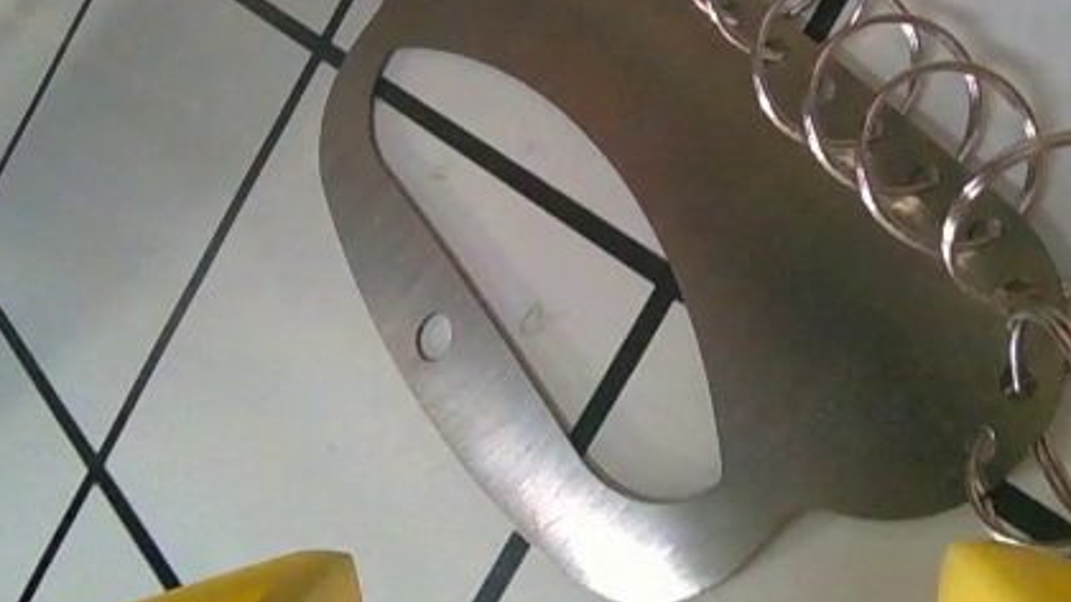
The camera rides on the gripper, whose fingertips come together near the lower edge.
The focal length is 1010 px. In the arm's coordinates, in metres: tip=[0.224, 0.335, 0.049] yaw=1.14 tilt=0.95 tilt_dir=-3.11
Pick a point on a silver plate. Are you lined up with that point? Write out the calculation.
Silver plate: at (850, 363)
Spot straight below the gripper: (812, 597)
Error right in the picture: about 0.008 m
Error up in the picture: about 0.028 m
Picture right, in the arm's axes = (cos(yaw), sin(yaw)) = (cos(1.14), sin(1.14)) = (0.418, 0.909)
Picture up, in the arm's axes = (-sin(yaw), cos(yaw)) = (-0.909, 0.418)
Move = error right * picture right + error up * picture up = 0.008 * (0.418, 0.909) + 0.028 * (-0.909, 0.418) = (-0.022, 0.019) m
Goal = tip + move = (0.224, 0.335) + (-0.022, 0.019) = (0.202, 0.354) m
Distance to move = sqrt((-0.022)^2 + 0.019^2) = 0.029 m
Lined up (within 0.02 m)? 0.029 >= 0.02, so no
